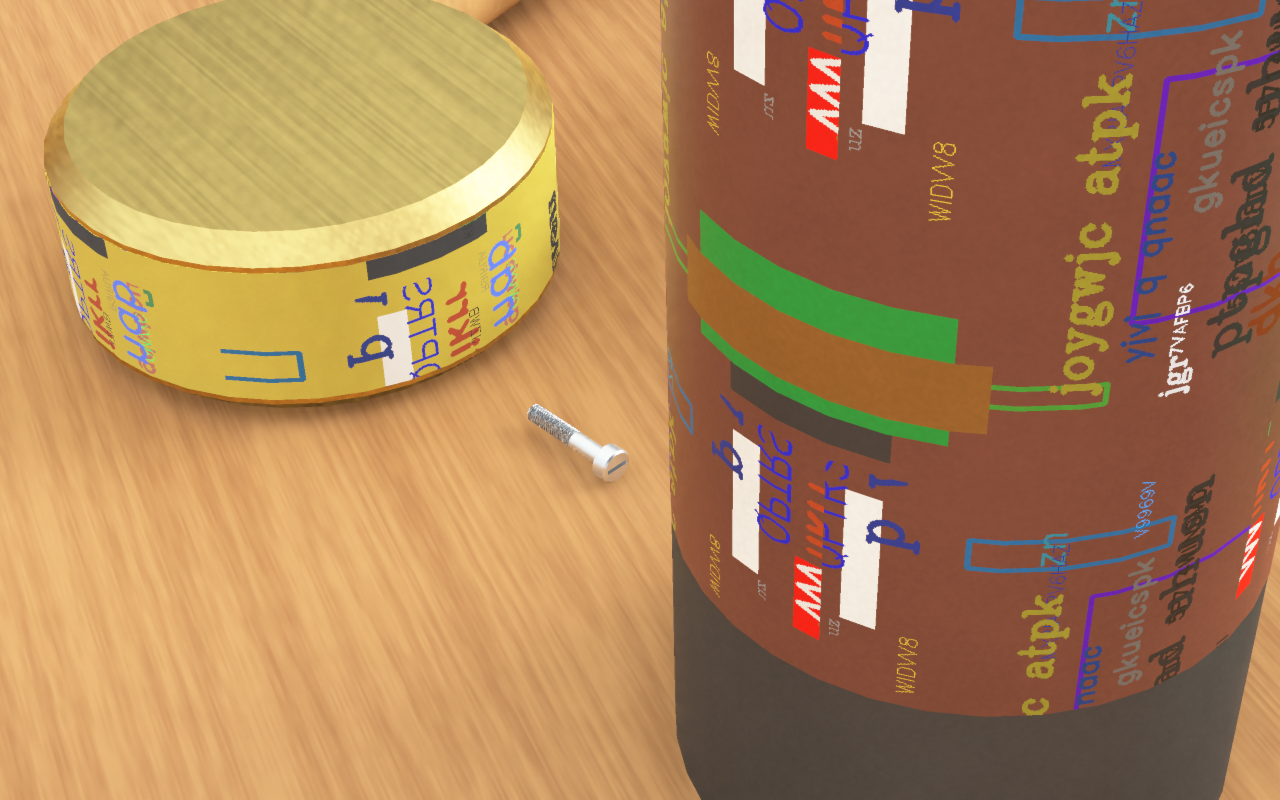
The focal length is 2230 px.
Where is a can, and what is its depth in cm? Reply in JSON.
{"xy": [306, 197], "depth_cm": 34.9}
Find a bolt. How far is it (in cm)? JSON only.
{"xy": [601, 456], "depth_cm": 34.5}
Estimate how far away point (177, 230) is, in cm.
34.5
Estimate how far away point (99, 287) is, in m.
0.360
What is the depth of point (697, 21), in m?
0.222
